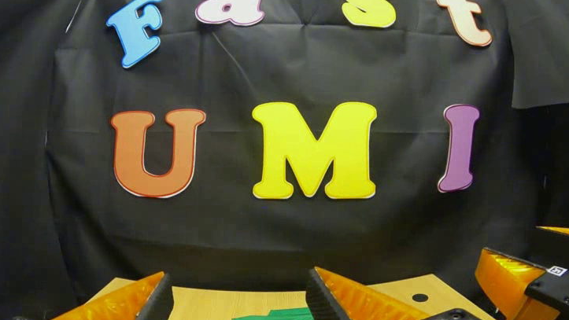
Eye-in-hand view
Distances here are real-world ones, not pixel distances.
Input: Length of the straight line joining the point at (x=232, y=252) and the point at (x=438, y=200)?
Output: Close to 55.5cm.
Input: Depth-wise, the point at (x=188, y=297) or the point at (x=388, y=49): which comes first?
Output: The point at (x=188, y=297) is closer.
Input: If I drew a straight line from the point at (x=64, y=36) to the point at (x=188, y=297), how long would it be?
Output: It comes to 99.9cm.
